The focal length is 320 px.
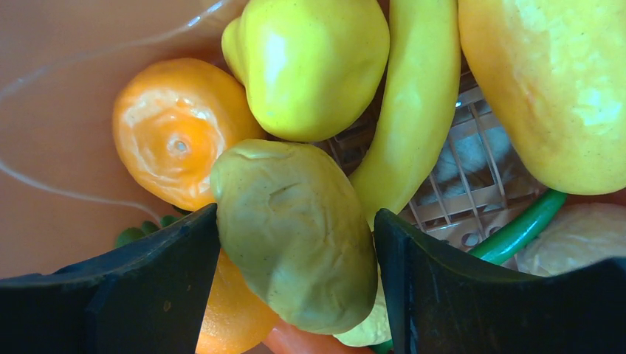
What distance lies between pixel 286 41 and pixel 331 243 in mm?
78

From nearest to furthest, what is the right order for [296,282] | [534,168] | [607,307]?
[607,307], [296,282], [534,168]

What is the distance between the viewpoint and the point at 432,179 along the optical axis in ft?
0.598

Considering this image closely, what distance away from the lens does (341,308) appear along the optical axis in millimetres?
116

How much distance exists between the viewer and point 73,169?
0.511 feet

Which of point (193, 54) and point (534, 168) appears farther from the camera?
point (193, 54)

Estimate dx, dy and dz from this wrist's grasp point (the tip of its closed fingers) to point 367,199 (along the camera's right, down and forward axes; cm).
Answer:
(3.4, -0.6, 0.7)

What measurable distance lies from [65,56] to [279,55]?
8.6 centimetres

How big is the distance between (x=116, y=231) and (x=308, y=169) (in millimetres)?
125

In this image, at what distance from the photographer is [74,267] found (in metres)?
0.077

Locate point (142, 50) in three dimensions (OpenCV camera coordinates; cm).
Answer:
(-7.9, -5.9, 14.8)

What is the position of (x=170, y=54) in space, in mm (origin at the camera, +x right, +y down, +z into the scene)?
(-70, -61, 160)

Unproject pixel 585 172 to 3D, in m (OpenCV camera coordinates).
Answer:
(0.103, -0.001, 0.117)

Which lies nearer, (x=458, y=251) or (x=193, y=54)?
(x=458, y=251)

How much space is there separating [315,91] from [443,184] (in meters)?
0.101

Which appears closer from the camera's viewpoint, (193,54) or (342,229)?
(342,229)

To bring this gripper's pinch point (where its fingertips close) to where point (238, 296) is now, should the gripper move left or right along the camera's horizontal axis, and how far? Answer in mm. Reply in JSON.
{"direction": "left", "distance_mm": 27}

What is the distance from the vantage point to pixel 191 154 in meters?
0.162

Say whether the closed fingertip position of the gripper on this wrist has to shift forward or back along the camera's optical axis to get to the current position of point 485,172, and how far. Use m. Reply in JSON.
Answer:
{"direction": "forward", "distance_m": 0.026}

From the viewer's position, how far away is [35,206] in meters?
0.141

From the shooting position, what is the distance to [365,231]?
128mm

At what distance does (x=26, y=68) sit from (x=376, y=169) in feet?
0.485

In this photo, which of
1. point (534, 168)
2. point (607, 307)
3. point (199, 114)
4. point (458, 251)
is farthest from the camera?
point (199, 114)

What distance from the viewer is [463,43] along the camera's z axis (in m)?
0.128

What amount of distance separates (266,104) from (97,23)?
0.069m

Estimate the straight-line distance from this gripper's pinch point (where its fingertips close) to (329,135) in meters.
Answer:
0.040

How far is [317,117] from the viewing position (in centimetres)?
13.8
